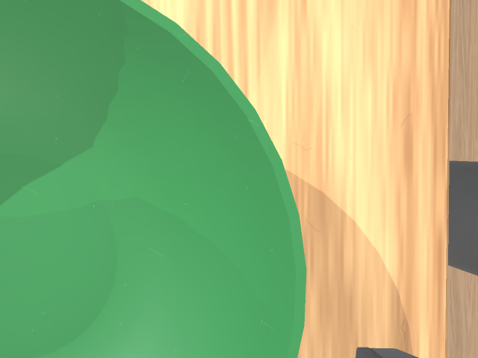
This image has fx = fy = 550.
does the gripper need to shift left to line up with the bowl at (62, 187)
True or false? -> true
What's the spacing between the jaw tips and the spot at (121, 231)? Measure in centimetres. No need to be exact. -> approx. 10 cm
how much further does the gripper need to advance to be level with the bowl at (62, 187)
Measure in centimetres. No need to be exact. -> approx. 10 cm
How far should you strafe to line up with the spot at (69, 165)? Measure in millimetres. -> left 31 mm
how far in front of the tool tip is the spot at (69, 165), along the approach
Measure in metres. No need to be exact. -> approx. 0.10 m
